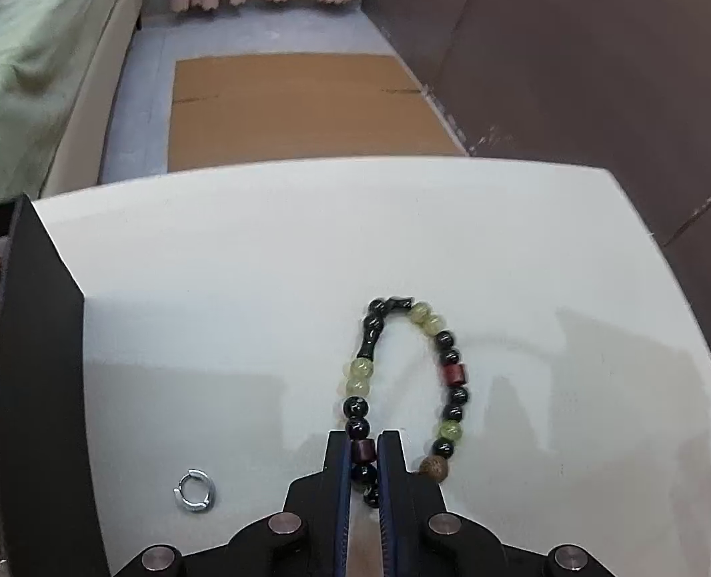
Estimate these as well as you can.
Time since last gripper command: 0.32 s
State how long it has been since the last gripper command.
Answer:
It has been 0.32 s since the last gripper command.
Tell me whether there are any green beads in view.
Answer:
Yes, there are green beads.
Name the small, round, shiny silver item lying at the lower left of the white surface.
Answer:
A silver hoop earring or ring
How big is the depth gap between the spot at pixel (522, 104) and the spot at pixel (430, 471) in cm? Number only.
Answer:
61.8
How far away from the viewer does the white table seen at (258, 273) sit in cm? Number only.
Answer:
15.3
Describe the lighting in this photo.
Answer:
The lighting is soft and somewhat dim, with faint shadows across the white surface.
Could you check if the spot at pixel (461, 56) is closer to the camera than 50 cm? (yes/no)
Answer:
no
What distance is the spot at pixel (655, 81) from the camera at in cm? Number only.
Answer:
44.4
